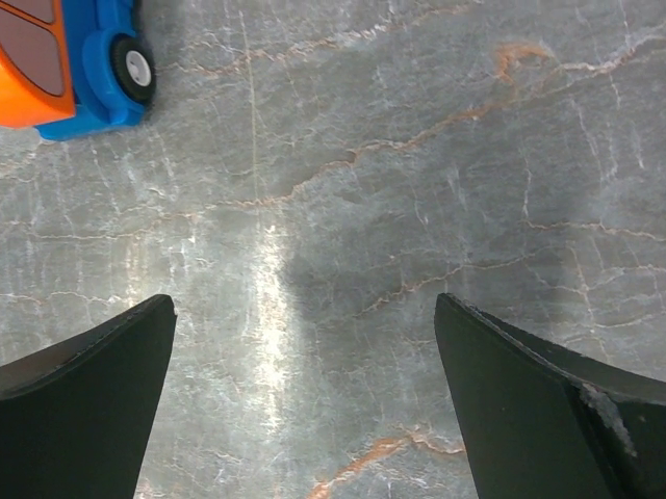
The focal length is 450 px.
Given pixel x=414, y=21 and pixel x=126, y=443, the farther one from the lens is pixel x=414, y=21.
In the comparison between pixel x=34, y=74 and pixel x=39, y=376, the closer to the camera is pixel x=39, y=376.
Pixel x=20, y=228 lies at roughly 0.230m from the camera.
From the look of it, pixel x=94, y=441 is 0.091m from the camera.
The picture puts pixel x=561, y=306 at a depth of 0.170m.
